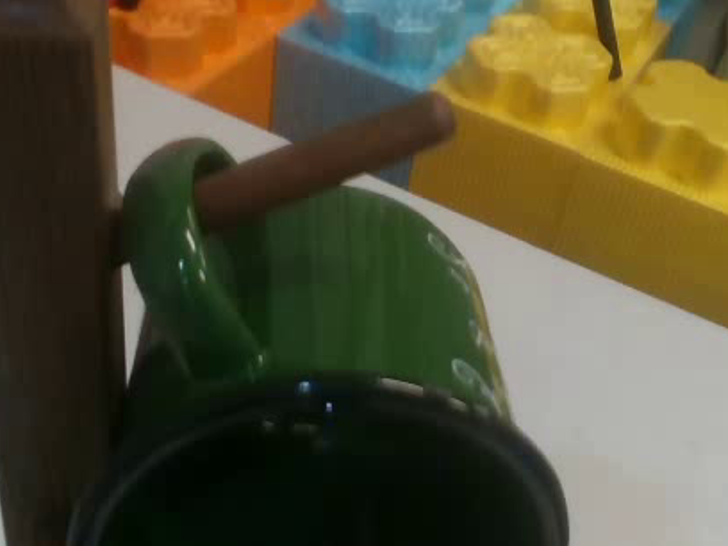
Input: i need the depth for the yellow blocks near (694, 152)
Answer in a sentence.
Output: It's roughly 88.5 cm from the lens.
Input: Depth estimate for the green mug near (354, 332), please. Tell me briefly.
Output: Close to 18.5 cm.
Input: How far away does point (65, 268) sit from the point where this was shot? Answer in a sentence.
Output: That's 17.8 cm.
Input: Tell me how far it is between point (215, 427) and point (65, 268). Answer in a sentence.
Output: My estimate is 3.6 cm.
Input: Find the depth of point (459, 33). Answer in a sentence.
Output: The camera is 101.2 cm from point (459, 33).
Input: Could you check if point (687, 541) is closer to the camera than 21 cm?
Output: No.
